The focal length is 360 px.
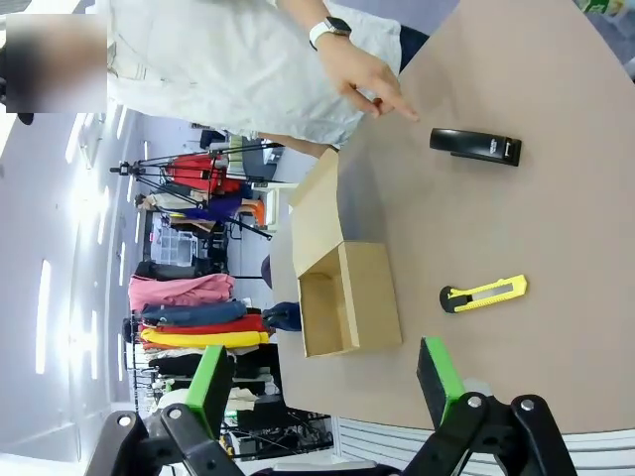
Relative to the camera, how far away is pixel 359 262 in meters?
0.60

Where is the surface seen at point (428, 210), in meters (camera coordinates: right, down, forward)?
(0.168, -0.053, 0.529)

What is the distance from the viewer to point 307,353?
0.74 metres

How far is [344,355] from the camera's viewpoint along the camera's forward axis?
30.07 inches

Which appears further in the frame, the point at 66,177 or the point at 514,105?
the point at 66,177

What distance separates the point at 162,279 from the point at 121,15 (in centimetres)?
188.7

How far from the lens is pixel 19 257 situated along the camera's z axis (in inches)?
86.45

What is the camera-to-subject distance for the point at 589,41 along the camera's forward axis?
0.26m

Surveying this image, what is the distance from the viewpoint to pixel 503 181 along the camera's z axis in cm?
39.5

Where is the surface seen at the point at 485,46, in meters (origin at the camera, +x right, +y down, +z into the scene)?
(0.228, -0.272, 0.399)

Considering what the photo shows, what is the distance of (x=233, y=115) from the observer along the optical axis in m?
0.76

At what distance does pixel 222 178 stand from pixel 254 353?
271.2 cm

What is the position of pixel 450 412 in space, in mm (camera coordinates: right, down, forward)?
(38, 48, 91)

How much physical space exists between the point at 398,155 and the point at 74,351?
15.373ft

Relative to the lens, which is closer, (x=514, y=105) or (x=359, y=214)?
(x=514, y=105)

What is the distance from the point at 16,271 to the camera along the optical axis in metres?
2.13

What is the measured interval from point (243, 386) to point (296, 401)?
1.17 metres

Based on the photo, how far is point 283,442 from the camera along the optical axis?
3.13 meters

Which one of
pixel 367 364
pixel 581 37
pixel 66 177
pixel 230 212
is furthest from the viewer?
pixel 230 212

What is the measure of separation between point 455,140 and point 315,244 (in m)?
0.38

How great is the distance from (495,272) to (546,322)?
9.5 centimetres

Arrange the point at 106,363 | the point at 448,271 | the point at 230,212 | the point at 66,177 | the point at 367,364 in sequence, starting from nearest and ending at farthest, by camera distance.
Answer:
the point at 448,271, the point at 367,364, the point at 66,177, the point at 230,212, the point at 106,363

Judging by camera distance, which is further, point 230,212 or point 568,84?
point 230,212
